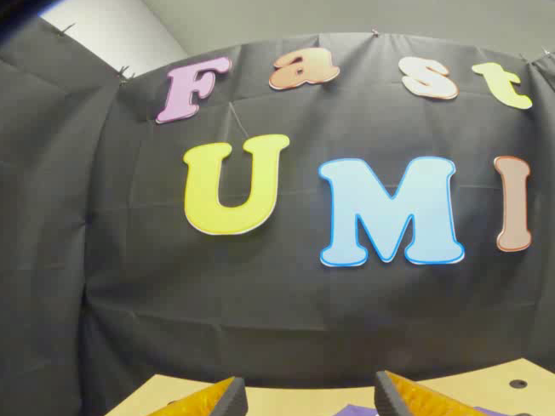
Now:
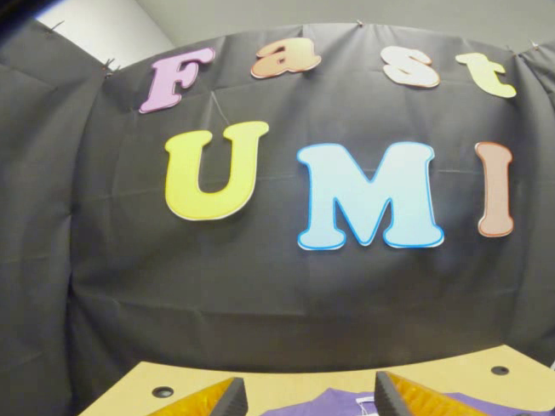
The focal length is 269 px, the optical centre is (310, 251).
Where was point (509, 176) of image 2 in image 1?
[527, 190]
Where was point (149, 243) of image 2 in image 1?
[167, 256]
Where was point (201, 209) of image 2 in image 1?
[221, 224]
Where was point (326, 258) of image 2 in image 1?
[348, 274]
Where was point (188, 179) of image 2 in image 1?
[208, 192]
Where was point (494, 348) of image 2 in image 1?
[512, 361]
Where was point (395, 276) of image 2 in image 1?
[416, 291]
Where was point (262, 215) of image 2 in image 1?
[284, 230]
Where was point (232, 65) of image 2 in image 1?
[250, 76]
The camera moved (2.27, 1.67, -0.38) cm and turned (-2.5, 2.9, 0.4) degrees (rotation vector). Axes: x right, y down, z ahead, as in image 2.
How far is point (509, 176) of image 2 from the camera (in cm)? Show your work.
In image 1: (527, 190)
Lens distortion: too large to triangulate
Estimated depth: about 70.9 cm
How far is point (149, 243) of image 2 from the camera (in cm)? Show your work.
In image 1: (167, 256)
Lens distortion: too large to triangulate
Estimated depth: about 75.9 cm
